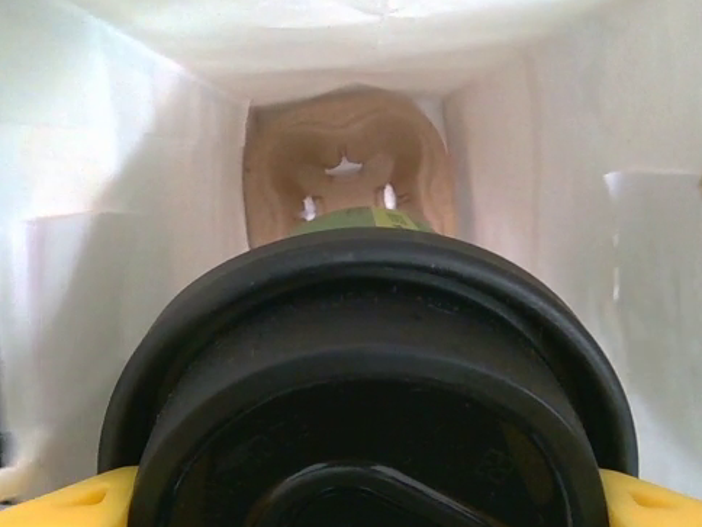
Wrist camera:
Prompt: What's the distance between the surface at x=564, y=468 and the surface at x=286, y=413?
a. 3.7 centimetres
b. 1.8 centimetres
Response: a

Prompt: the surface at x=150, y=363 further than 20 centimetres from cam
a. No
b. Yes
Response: a

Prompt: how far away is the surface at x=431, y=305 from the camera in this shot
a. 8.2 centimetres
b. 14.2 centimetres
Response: a

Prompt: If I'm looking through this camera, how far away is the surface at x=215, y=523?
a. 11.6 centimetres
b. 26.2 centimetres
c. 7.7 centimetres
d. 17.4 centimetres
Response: c

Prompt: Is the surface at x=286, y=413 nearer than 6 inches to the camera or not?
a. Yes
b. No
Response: a

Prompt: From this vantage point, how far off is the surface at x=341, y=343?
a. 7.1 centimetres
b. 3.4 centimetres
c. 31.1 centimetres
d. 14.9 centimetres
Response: a

